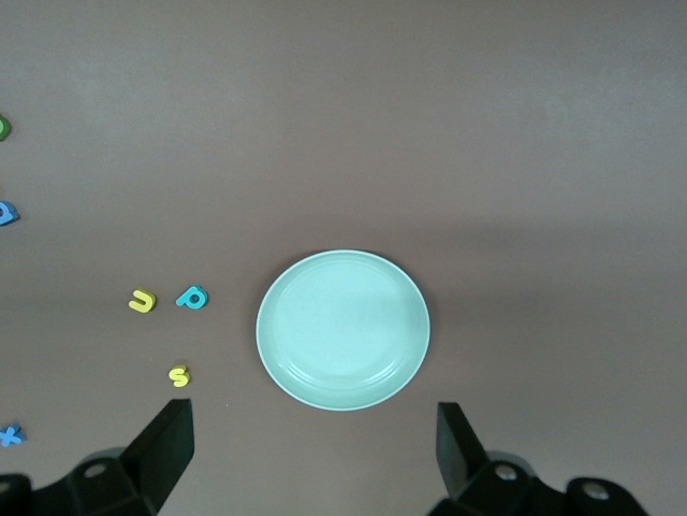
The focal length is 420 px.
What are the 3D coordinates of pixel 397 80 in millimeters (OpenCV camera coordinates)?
(54, -186, 430)

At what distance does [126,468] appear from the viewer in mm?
112

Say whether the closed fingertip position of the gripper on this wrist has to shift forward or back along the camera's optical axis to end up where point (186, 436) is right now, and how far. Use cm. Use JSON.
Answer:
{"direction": "back", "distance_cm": 1.9}

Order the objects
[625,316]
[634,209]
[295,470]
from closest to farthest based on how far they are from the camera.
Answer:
[634,209] < [625,316] < [295,470]

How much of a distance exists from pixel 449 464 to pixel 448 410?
0.055 ft

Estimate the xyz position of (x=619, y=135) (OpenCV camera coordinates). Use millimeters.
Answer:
(300, -136, 451)

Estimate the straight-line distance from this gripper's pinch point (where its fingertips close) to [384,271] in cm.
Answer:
31.7

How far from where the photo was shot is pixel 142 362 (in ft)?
1.645

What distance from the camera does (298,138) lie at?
0.441 m

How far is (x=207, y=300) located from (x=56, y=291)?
0.174 m

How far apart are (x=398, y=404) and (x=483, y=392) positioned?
109mm

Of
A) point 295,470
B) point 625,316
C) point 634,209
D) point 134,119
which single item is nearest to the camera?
point 134,119

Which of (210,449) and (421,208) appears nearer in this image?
(421,208)

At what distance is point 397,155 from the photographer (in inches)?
17.68

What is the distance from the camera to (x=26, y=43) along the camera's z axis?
1.351 ft

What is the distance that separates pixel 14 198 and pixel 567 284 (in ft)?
2.078

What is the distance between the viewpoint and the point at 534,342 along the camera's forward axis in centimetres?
50.9

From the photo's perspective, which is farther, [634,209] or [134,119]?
[634,209]

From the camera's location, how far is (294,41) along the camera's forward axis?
418mm

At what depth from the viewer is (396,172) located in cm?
45.4

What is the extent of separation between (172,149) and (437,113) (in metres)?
0.285

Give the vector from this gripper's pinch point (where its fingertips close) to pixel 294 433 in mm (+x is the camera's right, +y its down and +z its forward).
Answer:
(-55, 164, 368)

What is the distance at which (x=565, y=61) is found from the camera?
431 millimetres

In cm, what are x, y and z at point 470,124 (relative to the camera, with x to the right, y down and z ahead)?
(13.3, -14.5, 44.3)

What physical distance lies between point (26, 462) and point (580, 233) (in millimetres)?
743

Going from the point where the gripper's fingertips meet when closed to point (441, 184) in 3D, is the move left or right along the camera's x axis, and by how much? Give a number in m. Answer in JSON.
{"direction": "right", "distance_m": 0.116}
